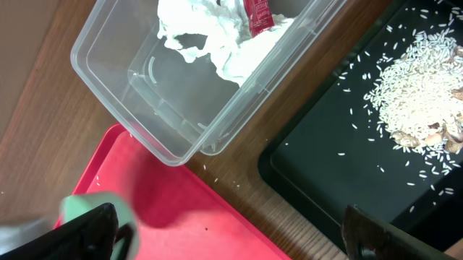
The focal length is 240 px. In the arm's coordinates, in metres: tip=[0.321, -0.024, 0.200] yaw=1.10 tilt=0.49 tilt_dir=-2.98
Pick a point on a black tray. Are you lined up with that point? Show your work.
Black tray: pixel (323, 180)
Where the gripper would land: (280, 151)
Error right in the picture ≈ 0.052 m
Error up in the picture ≈ -0.033 m
Picture right, in the arm's axes = (cos(yaw), sin(yaw)) = (cos(1.10), sin(1.10)) = (0.454, 0.891)
Picture up, in the arm's axes = (-sin(yaw), cos(yaw)) = (-0.891, 0.454)
Move = error right × picture right + error up × picture up = 0.052 × (0.454, 0.891) + (-0.033) × (-0.891, 0.454) = (0.053, 0.031) m
Target = tip + move = (0.321, -0.024) + (0.053, 0.031) = (0.374, 0.007) m
Distance to move = √(0.053² + 0.031²) = 0.061 m
Lined up (within 0.02 m)? 0.061 ≥ 0.02, so no
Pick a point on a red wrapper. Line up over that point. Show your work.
Red wrapper: pixel (257, 18)
Where the gripper would land: (280, 151)
Error right in the picture ≈ -0.022 m
Error up in the picture ≈ 0.151 m
Picture right, in the arm's axes = (cos(yaw), sin(yaw)) = (cos(1.10), sin(1.10)) = (0.454, 0.891)
Picture up, in the arm's axes = (-sin(yaw), cos(yaw)) = (-0.891, 0.454)
Move = error right × picture right + error up × picture up = -0.022 × (0.454, 0.891) + 0.151 × (-0.891, 0.454) = (-0.145, 0.049) m
Target = tip + move = (0.321, -0.024) + (-0.145, 0.049) = (0.176, 0.025) m
Distance to move = √((-0.145)² + 0.049²) = 0.153 m
Lined up before the move (within 0.02 m)? 0.153 ≥ 0.02, so no
